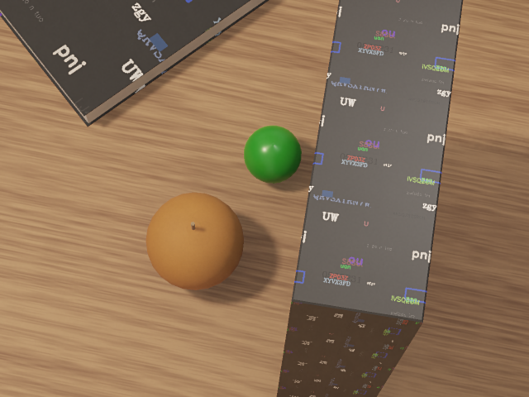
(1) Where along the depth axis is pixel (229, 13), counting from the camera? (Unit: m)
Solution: The depth is 0.900 m.
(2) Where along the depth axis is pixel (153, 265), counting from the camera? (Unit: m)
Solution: The depth is 0.831 m.
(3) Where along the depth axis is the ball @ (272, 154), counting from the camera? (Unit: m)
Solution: The depth is 0.850 m.
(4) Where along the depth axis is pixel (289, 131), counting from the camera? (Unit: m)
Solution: The depth is 0.864 m.
